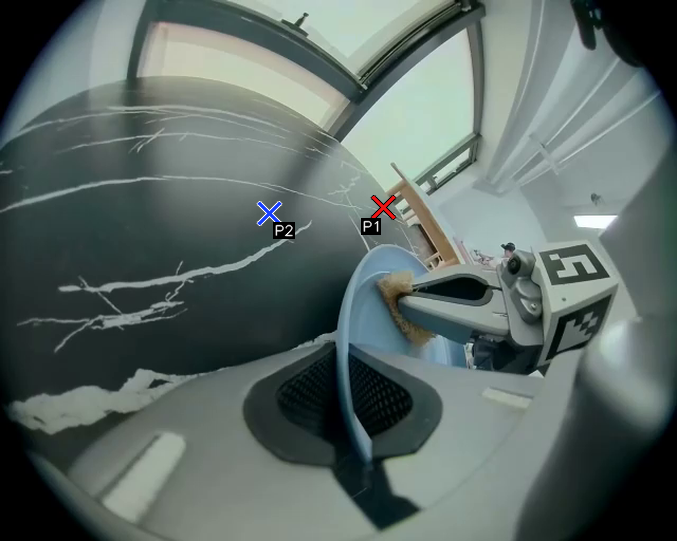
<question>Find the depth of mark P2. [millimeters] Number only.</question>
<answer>132</answer>
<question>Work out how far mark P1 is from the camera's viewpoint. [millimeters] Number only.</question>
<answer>333</answer>
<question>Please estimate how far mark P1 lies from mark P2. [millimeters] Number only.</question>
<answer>272</answer>
